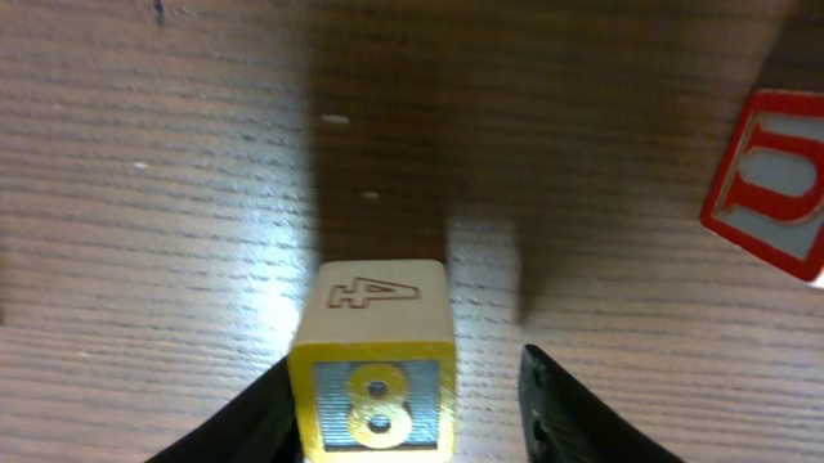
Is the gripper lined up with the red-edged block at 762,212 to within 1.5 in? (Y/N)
N

